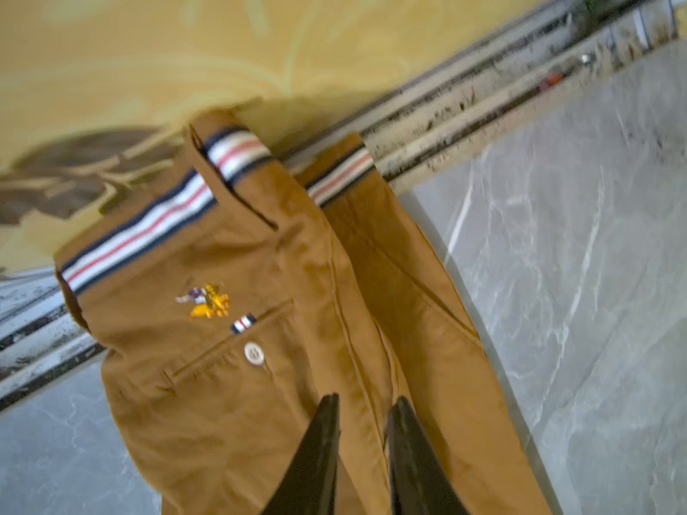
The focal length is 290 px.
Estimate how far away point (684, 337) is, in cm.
27.9
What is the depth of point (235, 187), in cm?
13.5
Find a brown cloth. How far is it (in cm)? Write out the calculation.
Location: (256, 303)
Opposite edges: (115, 421), (451, 282)
Span in pixels = √((451 − 115)² + (421 − 282)²) = 364 px
Physical span ≈ 25.2 cm
Depth = focal length × physical span / span in pixels = 290 × 25.2 / 364 = 20.1 cm
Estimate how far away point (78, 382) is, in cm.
21.2
